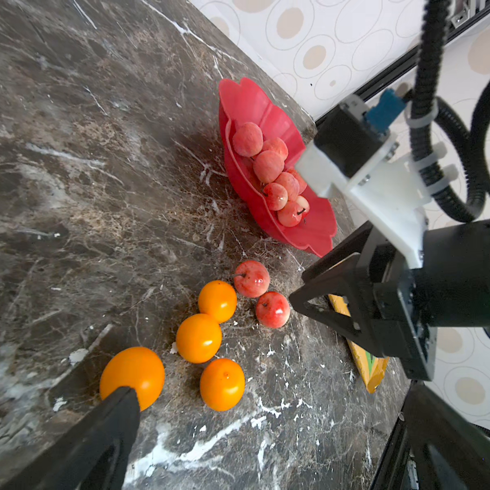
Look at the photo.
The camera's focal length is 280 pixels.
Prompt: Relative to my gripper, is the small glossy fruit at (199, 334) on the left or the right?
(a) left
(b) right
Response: a

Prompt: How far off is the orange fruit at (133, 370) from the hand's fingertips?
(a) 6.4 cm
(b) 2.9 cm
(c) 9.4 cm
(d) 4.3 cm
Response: c

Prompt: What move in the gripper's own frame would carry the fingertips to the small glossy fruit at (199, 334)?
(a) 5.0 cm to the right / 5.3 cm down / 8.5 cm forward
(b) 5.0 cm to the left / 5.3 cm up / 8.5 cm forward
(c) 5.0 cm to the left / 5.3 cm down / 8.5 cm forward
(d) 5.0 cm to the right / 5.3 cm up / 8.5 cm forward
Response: c

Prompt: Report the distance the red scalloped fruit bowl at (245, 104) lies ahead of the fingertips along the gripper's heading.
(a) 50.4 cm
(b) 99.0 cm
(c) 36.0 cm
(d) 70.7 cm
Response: c

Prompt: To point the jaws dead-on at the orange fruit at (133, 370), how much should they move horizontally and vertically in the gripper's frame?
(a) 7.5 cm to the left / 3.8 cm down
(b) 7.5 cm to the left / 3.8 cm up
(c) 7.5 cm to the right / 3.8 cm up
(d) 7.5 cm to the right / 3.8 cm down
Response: a

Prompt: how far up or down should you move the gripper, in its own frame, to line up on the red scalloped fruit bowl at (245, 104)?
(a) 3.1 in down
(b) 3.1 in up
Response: b

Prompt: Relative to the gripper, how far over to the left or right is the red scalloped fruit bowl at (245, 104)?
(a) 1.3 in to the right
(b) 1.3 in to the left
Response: b

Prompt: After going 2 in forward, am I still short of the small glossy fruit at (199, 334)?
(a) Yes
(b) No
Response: a

